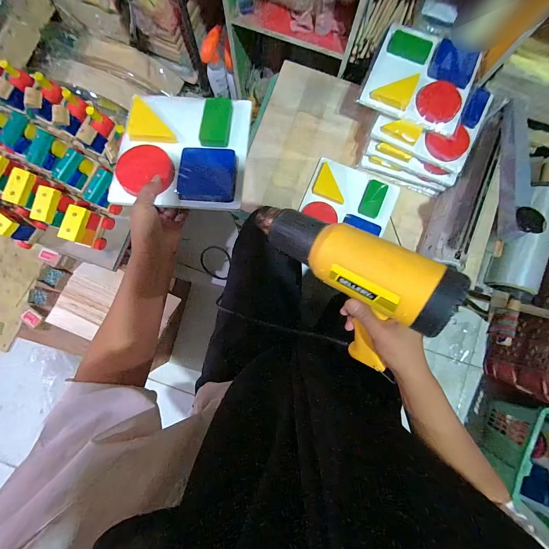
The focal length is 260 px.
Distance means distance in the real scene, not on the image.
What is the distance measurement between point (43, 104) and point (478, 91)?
1029 millimetres

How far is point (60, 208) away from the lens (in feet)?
2.11

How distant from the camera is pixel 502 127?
0.54 meters

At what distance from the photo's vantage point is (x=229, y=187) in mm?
398

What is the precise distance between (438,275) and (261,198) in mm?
474

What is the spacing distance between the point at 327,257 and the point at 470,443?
11.14 inches

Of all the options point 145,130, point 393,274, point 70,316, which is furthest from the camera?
point 70,316

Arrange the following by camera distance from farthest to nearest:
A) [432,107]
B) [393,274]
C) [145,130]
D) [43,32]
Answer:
1. [43,32]
2. [432,107]
3. [145,130]
4. [393,274]

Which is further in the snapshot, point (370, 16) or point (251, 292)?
point (370, 16)

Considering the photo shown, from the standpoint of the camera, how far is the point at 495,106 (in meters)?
0.56

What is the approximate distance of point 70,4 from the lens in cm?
82.2

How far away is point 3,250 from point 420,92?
4.406 ft

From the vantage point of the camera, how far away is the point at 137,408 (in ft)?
0.89

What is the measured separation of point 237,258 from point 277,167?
0.28 meters

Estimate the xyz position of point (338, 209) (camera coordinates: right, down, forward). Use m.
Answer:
(0.149, -0.152, 0.611)

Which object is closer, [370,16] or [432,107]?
[432,107]

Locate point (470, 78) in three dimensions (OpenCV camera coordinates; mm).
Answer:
(399, -400, 534)

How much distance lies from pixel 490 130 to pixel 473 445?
24.17 inches

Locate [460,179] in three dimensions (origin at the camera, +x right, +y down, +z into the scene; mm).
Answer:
(404, -205, 568)

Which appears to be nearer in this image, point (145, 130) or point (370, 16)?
point (145, 130)

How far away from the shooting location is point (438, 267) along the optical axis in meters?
0.24

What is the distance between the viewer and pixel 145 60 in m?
0.87

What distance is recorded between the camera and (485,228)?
553 mm
